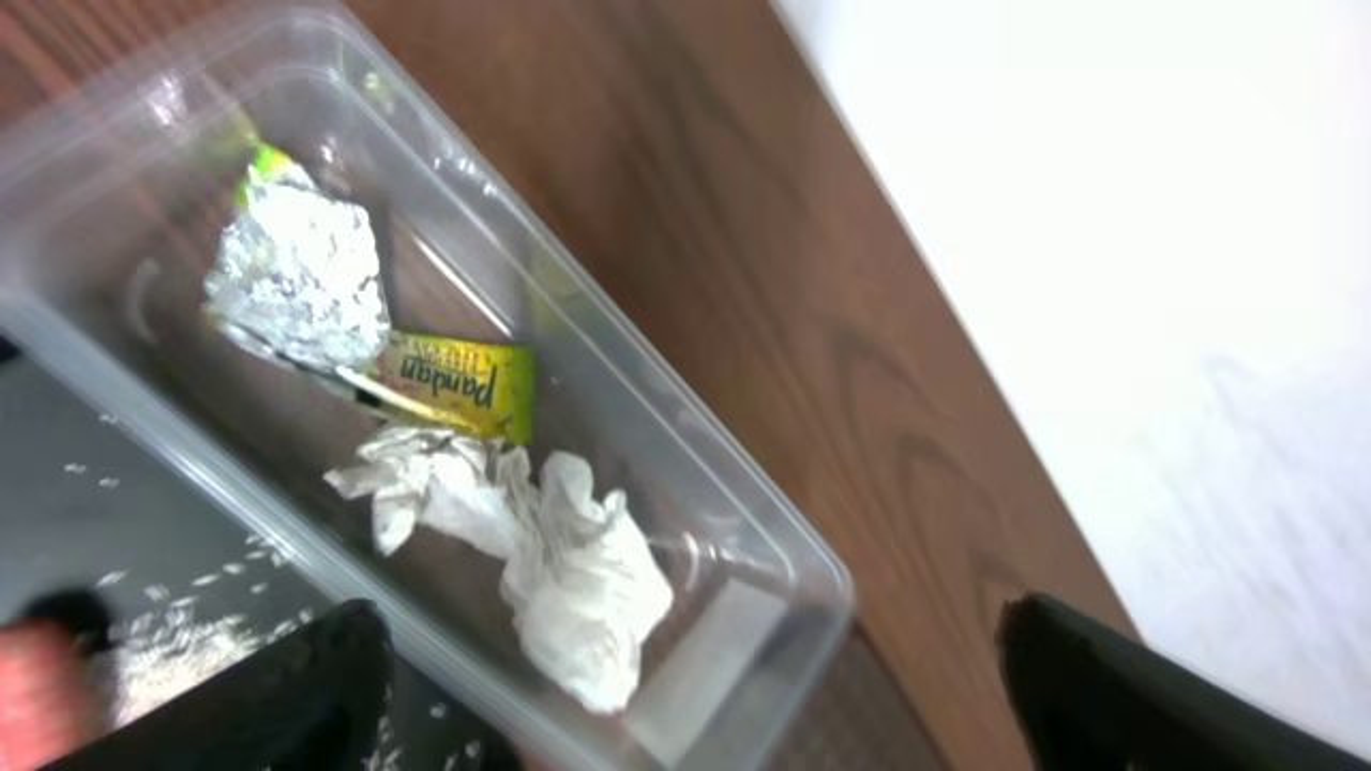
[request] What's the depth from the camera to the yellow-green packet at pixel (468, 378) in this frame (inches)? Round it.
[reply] Around 12in.
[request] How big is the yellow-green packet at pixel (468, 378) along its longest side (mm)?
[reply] It measures roughly 66mm.
